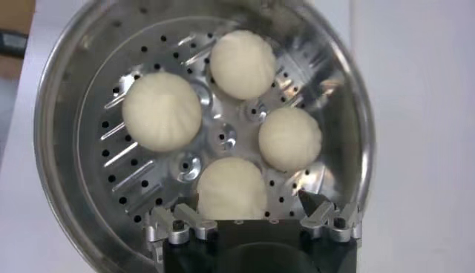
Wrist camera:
the cream-white baozi at x=160, y=106 breadth - 6.7 centimetres.
